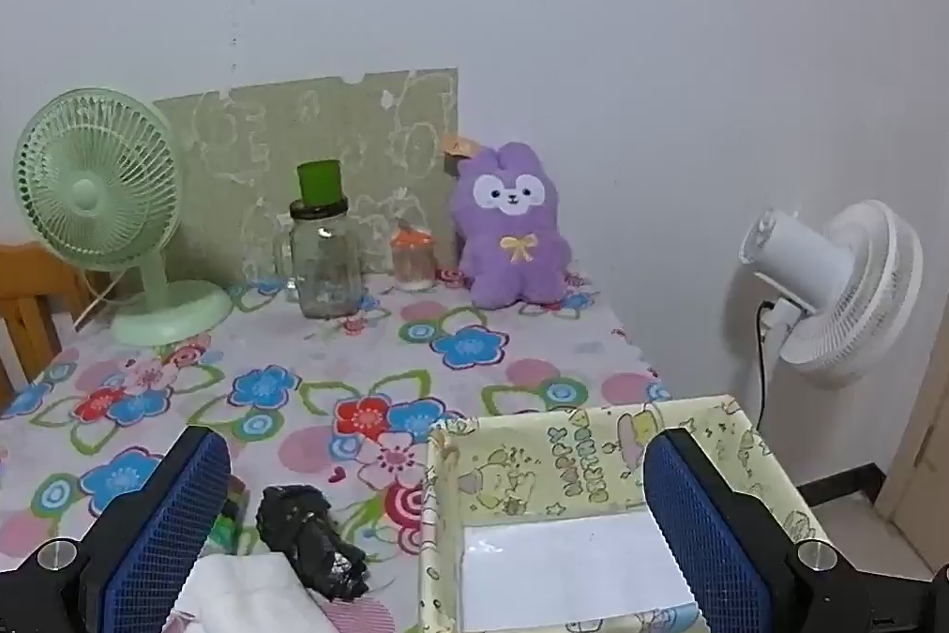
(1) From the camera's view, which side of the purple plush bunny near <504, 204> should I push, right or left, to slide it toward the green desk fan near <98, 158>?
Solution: right
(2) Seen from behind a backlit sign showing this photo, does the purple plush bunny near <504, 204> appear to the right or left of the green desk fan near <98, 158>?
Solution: left
